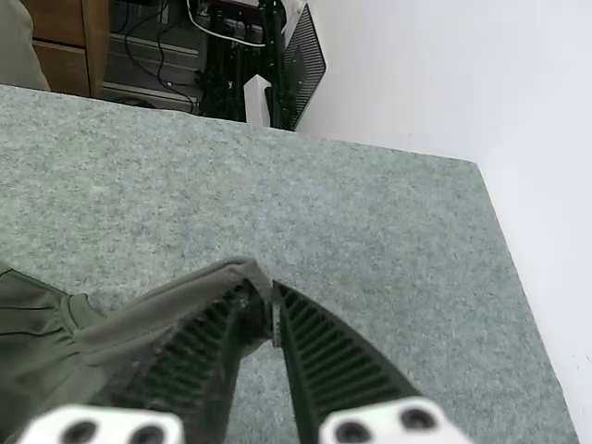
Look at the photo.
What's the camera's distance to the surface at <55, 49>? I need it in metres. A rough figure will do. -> 0.92 m or so.
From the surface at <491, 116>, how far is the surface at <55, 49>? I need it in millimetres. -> ~891 mm
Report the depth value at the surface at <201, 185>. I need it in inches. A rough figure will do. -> Maybe 16 in.
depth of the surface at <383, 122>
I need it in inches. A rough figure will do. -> Depth: 30 in.
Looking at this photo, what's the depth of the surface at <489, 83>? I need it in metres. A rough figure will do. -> Maybe 0.54 m.
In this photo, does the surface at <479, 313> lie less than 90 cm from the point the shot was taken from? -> yes
